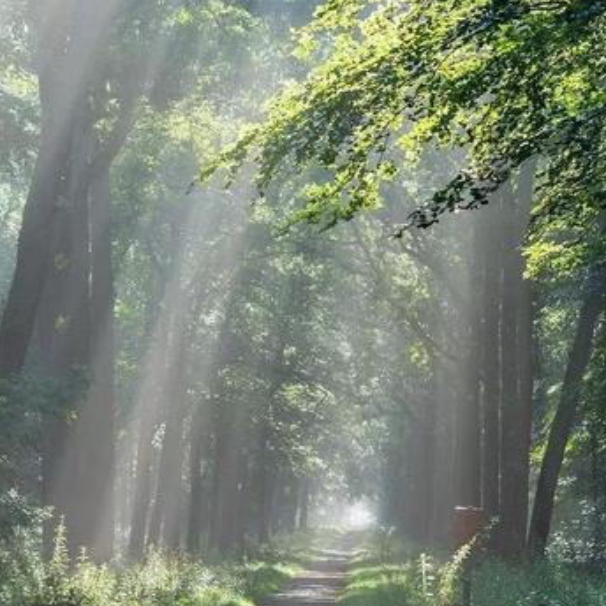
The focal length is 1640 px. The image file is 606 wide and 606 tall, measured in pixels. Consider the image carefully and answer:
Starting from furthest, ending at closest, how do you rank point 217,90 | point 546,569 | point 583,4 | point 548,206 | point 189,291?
point 189,291, point 217,90, point 546,569, point 548,206, point 583,4

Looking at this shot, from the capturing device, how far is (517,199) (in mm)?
35439

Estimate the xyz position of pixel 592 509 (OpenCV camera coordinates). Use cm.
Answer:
(861, 616, 4884)

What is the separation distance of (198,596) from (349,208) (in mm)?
18460

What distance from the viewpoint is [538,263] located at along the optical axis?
21280mm

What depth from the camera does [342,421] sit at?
7231cm

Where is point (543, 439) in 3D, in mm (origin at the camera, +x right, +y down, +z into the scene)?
(6815, 3875, 46581)

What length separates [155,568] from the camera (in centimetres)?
3116

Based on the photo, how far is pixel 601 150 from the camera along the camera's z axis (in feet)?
51.1

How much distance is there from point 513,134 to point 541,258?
5.60m

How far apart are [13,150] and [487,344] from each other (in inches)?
481

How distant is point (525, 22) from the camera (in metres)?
14.8

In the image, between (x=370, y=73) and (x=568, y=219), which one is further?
(x=568, y=219)

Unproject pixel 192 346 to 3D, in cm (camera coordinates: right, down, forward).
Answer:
(-337, 132, 4993)

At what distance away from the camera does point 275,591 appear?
46777mm

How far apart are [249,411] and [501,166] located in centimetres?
3616

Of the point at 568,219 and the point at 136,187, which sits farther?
the point at 136,187

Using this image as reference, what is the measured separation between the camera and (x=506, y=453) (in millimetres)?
33502

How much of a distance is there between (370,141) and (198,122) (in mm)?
22257

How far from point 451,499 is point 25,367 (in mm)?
22828

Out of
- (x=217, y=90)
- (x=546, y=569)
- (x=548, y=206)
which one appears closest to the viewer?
(x=548, y=206)

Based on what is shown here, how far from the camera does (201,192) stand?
45849 millimetres

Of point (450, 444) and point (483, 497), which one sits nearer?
point (483, 497)
